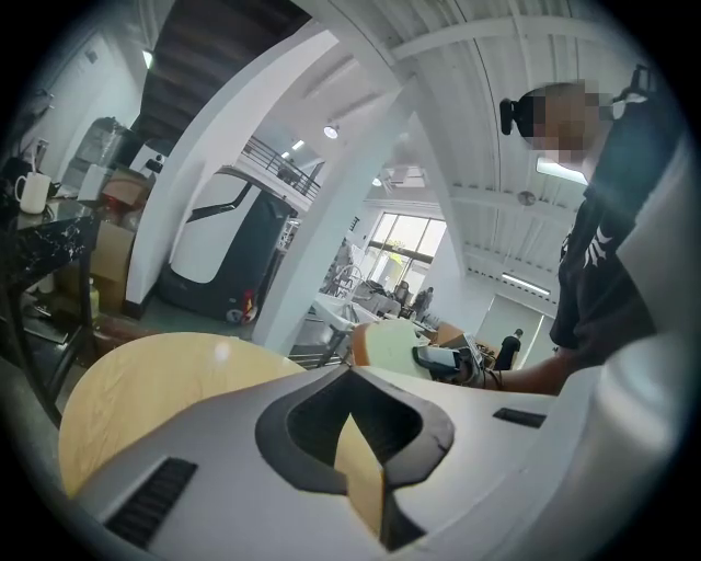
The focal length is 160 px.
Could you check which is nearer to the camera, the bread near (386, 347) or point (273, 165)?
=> The bread near (386, 347) is nearer the lens.
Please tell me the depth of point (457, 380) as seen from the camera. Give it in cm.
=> The depth is 21.1cm.
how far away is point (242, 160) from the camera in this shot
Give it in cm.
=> Point (242, 160) sits about 376.1cm away.
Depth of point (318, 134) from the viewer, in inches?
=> Estimated at 176.7in.
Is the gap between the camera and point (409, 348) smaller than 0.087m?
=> No.
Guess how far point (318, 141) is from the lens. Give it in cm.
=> Its depth is about 491.1cm.
